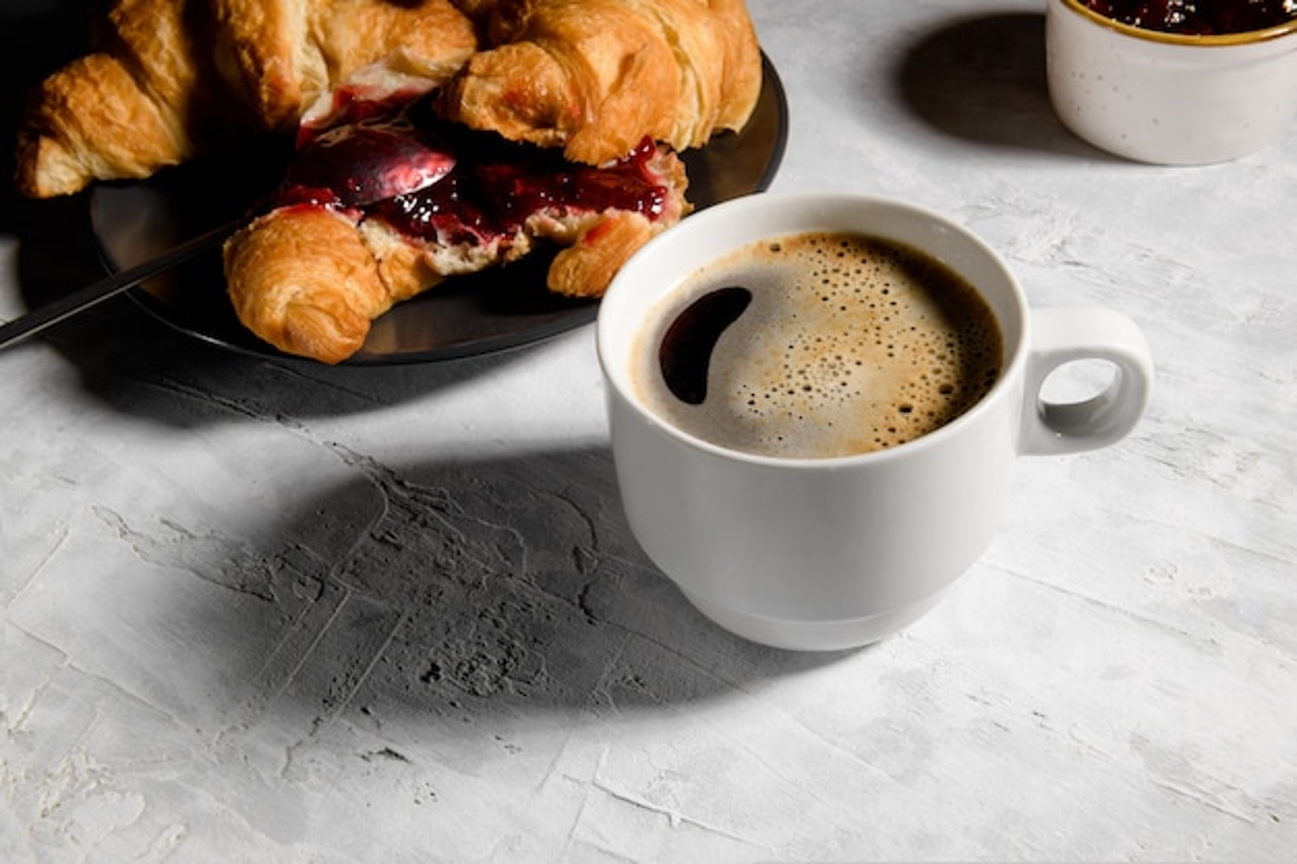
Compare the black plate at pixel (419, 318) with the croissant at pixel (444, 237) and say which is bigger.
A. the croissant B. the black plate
B. the black plate
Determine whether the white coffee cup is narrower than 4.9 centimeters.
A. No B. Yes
A. No
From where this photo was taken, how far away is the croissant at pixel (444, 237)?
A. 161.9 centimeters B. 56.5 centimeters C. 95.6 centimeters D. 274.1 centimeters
B. 56.5 centimeters
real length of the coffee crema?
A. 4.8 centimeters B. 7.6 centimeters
B. 7.6 centimeters
